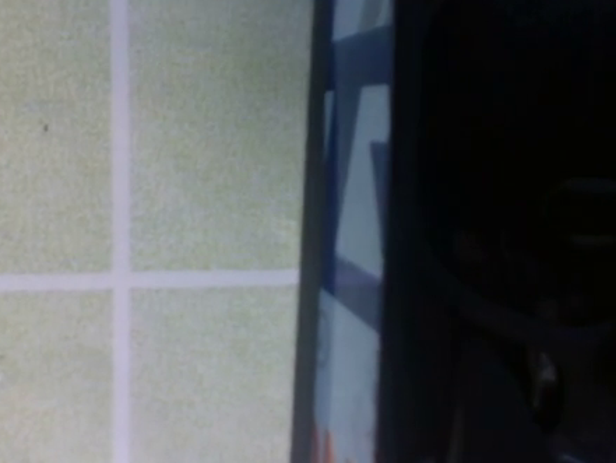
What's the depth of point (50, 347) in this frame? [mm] 138 mm.
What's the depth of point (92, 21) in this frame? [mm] 133 mm.
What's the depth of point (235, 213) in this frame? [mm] 143 mm.
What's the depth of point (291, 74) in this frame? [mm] 142 mm.
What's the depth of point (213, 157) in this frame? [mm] 140 mm.
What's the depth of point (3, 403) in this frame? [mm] 137 mm.
